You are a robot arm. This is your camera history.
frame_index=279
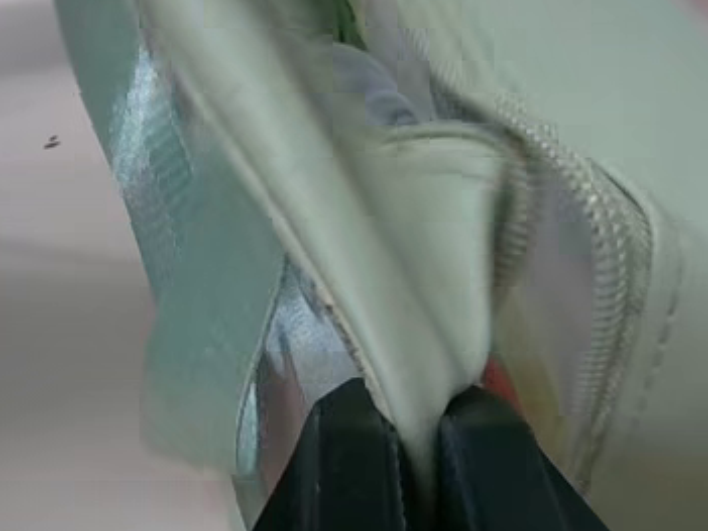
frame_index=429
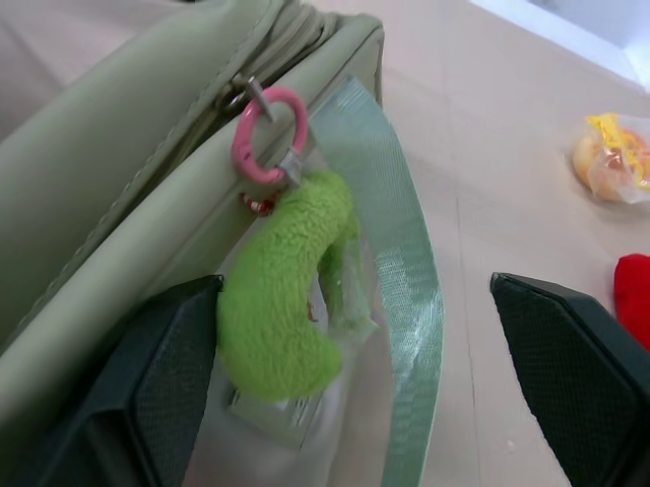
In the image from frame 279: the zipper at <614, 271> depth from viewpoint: 9.3cm
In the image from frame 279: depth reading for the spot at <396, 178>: 9.7cm
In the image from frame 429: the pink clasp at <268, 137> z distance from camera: 9.1cm
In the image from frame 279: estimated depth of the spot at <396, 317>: 8.2cm
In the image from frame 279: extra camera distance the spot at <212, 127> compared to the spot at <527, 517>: 2.6cm
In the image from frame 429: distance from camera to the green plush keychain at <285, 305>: 8.8cm
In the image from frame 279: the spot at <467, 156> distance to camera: 9.7cm
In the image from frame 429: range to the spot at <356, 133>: 11.8cm
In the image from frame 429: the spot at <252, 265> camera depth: 8.9cm
